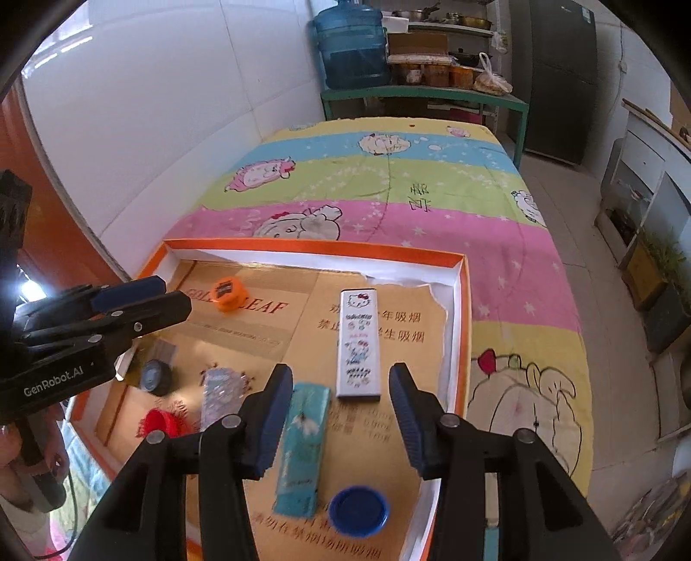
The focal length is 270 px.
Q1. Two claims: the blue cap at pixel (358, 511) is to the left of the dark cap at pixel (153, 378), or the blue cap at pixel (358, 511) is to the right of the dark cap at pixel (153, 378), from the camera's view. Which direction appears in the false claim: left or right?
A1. left

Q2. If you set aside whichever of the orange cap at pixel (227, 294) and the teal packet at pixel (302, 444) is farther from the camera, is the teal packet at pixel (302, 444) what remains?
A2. yes

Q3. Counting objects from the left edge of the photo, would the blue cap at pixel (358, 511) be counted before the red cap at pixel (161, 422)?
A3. no

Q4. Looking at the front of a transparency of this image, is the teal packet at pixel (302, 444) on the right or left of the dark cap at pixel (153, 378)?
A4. right

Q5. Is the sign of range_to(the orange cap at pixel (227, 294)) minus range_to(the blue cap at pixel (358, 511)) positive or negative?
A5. positive

